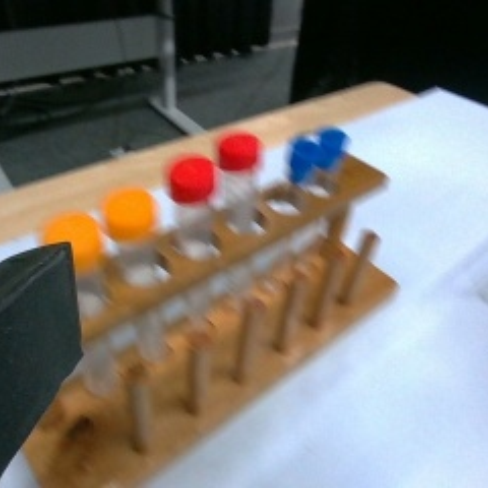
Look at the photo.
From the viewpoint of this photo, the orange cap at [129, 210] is 16 cm away.
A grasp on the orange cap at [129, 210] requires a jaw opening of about 2 cm.
